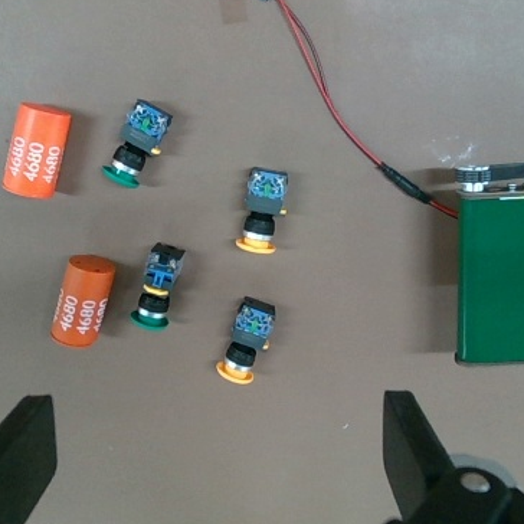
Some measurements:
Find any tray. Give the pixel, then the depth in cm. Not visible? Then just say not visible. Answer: not visible
Where in the image can you see any yellow buttons? Not visible? Then just say not visible. Answer: (245, 341)
Where in the image can you see any green buttons? Not visible? Then just say not visible. Answer: (137, 141)
